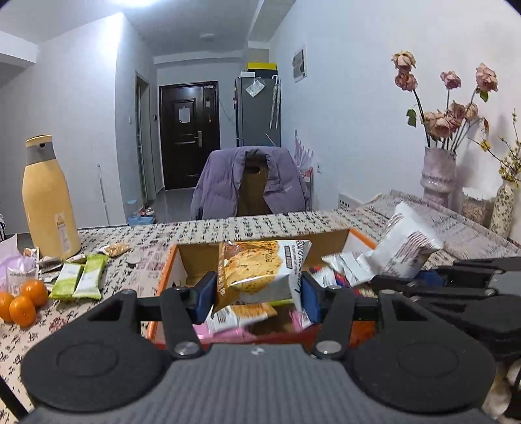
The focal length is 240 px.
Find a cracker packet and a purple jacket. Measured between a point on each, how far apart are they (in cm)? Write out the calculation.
Cracker packet: at (256, 271), depth ≈ 13.6 cm
Purple jacket: at (286, 193), depth ≈ 125.4 cm
Offset across the image ≈ 21.4 cm
Depth offset = 125.4 - 13.6 = 111.8 cm
Distance = sqrt(offset across the image^2 + depth offset^2) = sqrt(21.4^2 + 111.8^2) = 113.8 cm
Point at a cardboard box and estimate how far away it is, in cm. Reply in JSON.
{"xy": [189, 262], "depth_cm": 40.6}
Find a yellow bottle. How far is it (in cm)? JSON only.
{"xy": [53, 230], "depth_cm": 41.9}
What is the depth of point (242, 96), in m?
2.788
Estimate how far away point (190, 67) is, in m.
3.866
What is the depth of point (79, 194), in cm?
227.3
